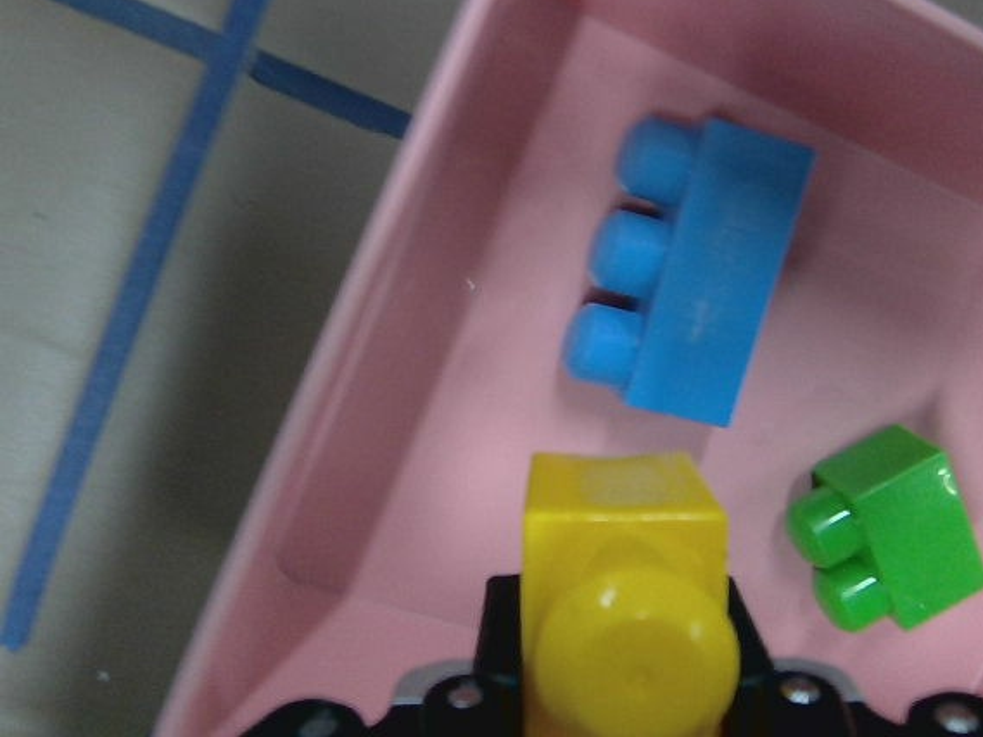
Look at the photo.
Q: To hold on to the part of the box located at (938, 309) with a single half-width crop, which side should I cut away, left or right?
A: left
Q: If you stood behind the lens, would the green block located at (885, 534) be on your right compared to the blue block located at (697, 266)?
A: yes
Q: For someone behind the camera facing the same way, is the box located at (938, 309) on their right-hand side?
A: yes
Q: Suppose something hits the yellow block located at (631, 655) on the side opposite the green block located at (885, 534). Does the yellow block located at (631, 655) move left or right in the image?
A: right
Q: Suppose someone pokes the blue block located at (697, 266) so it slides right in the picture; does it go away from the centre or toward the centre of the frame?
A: away from the centre
